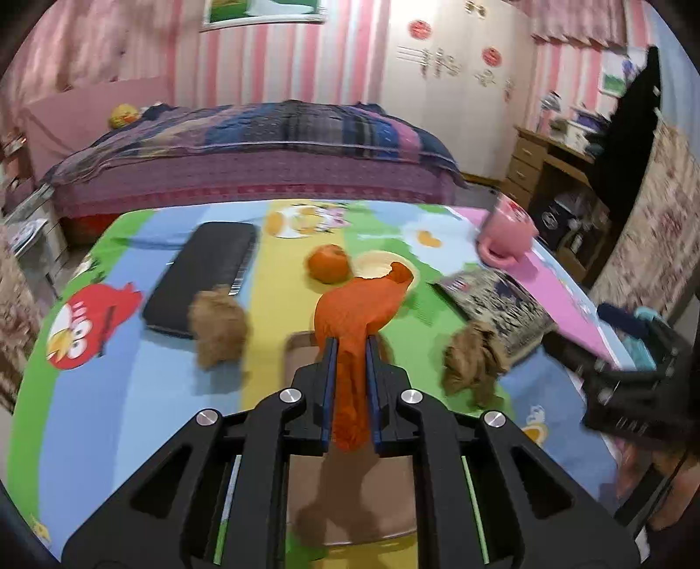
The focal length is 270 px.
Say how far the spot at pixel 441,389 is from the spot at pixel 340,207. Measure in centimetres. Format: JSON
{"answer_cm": 26.7}
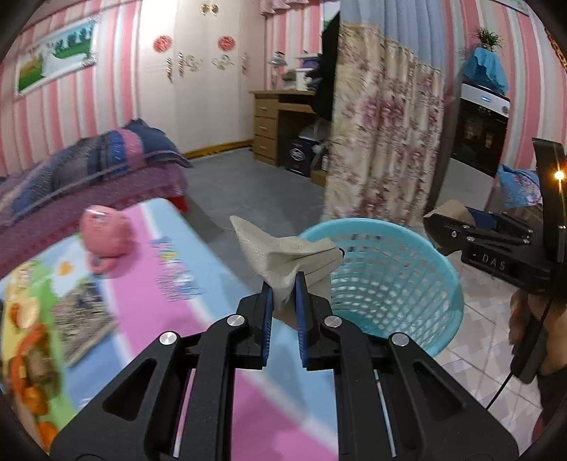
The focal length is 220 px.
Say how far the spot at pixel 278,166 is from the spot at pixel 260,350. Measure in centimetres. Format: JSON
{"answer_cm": 208.8}
